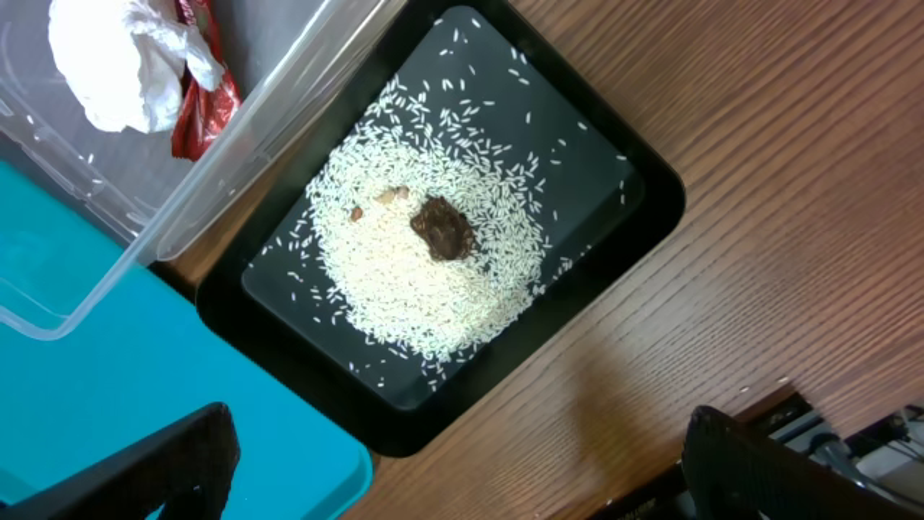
distance, fingertips to the black tray at (x=614, y=195) ... 24 centimeters
